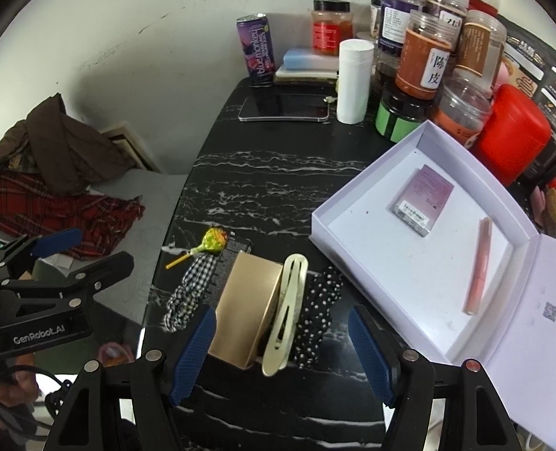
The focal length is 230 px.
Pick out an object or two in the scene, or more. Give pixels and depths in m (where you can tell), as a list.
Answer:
- red canister (514, 131)
- white cylinder (353, 82): 0.252 m
- gold box (245, 308): 0.188 m
- pink tube (478, 267): 0.195 m
- lollipop (211, 241): 0.238 m
- cream hair clip (287, 311): 0.202 m

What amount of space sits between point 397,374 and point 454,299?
203mm

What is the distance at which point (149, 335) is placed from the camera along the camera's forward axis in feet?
0.73

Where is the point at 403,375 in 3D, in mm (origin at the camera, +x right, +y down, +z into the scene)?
(45, 53, 62)

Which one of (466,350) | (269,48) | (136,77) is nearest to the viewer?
(466,350)

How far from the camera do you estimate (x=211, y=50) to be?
1.240ft

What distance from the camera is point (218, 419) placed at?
0.574ft

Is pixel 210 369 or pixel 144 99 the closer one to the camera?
pixel 210 369

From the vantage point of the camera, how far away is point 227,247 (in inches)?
9.33

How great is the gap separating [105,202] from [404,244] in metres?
0.82

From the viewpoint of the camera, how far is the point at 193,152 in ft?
2.31

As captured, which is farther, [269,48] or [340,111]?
[269,48]

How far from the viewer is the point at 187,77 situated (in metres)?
0.44

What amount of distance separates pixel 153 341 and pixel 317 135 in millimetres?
345

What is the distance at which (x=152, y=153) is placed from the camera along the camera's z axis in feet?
2.41

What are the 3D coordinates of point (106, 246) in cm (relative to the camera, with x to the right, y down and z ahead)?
(-54.3, 5.4, 59.3)

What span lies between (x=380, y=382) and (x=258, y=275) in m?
0.15

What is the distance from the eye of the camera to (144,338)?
0.729 ft
